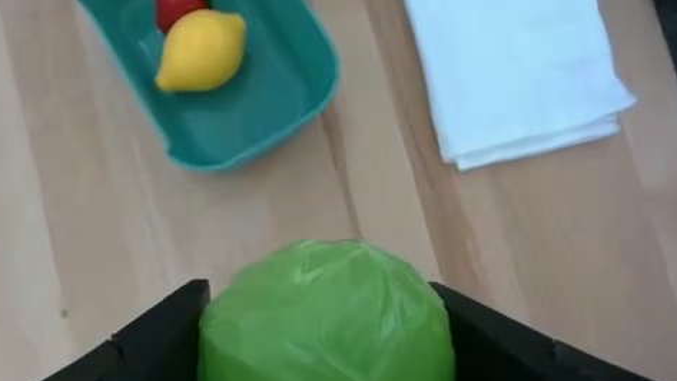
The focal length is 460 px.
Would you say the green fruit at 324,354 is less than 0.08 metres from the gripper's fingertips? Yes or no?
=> Yes
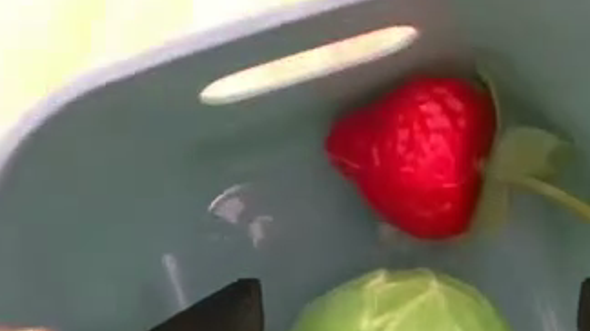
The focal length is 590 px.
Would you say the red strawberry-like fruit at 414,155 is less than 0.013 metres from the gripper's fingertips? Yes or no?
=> No
